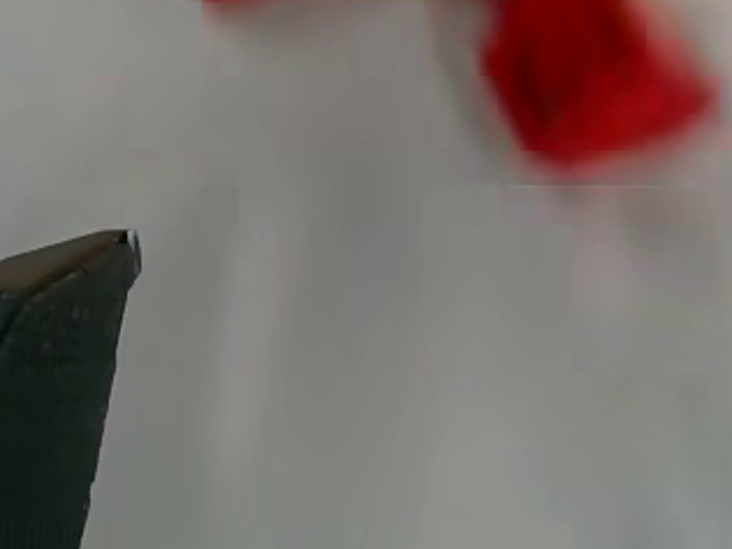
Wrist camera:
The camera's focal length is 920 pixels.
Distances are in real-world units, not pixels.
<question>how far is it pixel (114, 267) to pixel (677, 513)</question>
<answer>~9.1 centimetres.</answer>
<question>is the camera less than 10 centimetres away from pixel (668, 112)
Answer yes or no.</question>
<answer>No.</answer>
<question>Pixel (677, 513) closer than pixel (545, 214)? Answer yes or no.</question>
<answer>Yes.</answer>
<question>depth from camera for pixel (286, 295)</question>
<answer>~16.8 centimetres.</answer>
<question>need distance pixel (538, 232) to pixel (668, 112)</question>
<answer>~3.4 centimetres.</answer>
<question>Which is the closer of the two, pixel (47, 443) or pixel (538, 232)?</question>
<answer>Pixel (47, 443).</answer>
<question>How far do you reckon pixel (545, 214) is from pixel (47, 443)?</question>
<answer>~11.7 centimetres.</answer>
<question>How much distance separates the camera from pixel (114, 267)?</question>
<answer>~9.7 centimetres.</answer>
